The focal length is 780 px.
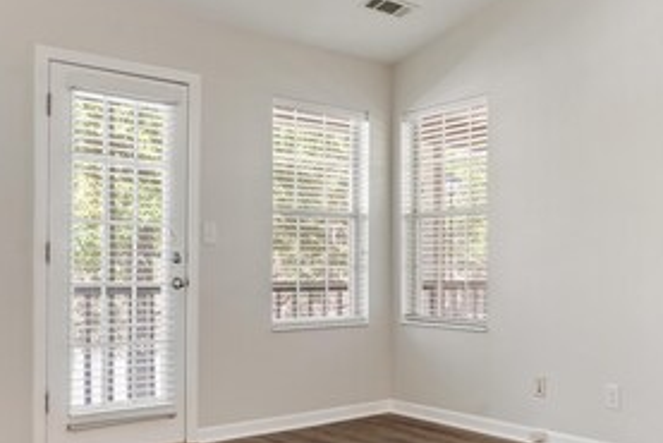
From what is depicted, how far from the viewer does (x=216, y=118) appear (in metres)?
4.94

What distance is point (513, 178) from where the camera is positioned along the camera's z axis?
492cm

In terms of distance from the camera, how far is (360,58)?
5685 millimetres

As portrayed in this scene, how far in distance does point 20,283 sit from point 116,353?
658 mm

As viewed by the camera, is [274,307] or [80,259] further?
[274,307]

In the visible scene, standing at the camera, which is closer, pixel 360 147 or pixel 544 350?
pixel 544 350

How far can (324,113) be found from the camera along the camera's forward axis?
5.51m

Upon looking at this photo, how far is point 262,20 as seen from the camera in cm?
500

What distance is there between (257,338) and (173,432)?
78 cm

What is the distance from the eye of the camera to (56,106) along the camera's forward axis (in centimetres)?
430

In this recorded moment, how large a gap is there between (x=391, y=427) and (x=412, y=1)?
2774 mm

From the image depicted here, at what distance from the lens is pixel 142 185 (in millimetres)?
4615

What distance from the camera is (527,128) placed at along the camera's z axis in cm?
485

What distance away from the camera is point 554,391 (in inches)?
180

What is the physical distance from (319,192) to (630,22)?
226cm

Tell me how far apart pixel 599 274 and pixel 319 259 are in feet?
6.28

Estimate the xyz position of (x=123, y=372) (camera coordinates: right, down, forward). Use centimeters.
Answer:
(-118, 86, 447)

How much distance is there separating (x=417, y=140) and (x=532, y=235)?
130cm

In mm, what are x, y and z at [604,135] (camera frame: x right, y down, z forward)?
(1558, -487, 4422)

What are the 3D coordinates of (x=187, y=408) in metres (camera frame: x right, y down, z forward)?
(-0.86, 1.13, 4.71)
